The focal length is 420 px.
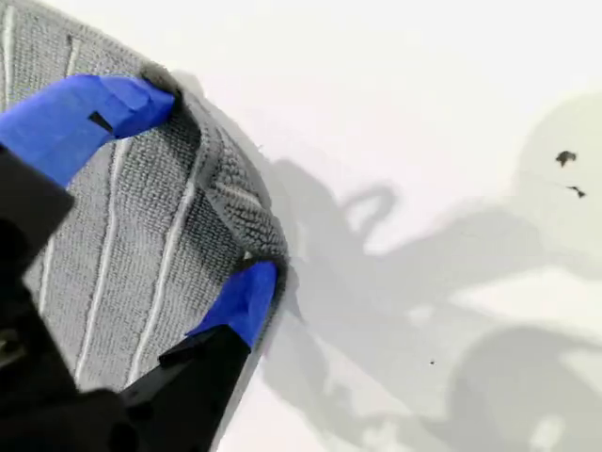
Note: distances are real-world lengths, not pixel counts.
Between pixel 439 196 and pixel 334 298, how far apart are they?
0.049 meters

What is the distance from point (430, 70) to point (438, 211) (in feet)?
0.130

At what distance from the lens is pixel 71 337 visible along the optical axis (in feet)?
0.619

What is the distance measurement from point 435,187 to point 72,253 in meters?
0.142

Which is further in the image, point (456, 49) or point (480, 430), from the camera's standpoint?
point (480, 430)

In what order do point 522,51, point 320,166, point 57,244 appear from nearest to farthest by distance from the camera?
point 522,51 < point 320,166 < point 57,244

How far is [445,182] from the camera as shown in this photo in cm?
12.3

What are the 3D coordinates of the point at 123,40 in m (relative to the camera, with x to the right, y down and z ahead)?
(-0.060, -0.062, 0.142)

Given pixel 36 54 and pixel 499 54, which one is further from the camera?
pixel 36 54

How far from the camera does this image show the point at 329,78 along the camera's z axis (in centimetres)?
12.5

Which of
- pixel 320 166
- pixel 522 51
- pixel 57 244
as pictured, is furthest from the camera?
pixel 57 244

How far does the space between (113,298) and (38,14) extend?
0.106 metres

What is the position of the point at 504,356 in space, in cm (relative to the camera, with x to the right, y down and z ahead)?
(6.2, 4.0, 13.2)

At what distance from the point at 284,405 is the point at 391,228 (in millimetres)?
84

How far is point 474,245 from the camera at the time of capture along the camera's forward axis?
12.5 centimetres

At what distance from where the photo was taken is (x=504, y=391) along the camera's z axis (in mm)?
135

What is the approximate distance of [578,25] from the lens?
102mm

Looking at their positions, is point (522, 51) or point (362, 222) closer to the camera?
point (522, 51)

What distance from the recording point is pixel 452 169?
12.1 cm

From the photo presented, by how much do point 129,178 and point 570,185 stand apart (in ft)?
0.450

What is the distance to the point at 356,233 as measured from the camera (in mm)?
136

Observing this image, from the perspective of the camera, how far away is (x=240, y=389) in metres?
0.171

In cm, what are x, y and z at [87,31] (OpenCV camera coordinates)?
(-7.2, -6.5, 14.2)
